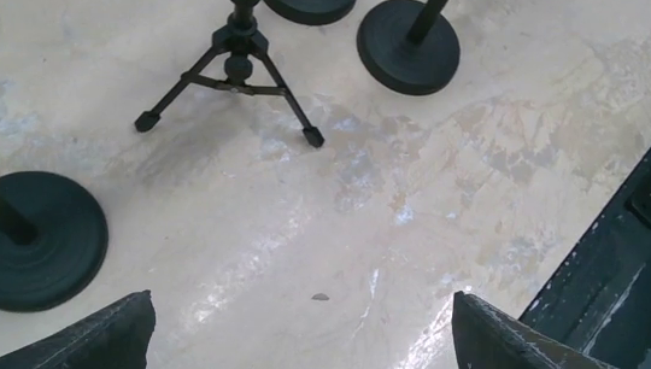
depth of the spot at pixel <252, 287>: 42.2 centimeters.
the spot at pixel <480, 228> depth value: 49.0 centimeters.
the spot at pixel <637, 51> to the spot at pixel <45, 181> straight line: 65.6 centimeters.
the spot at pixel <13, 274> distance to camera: 37.2 centimeters.
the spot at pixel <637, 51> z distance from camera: 63.0 centimeters.
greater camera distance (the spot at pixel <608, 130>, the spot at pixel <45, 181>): The spot at pixel <608, 130>.
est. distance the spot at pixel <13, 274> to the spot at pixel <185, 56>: 23.8 centimeters.
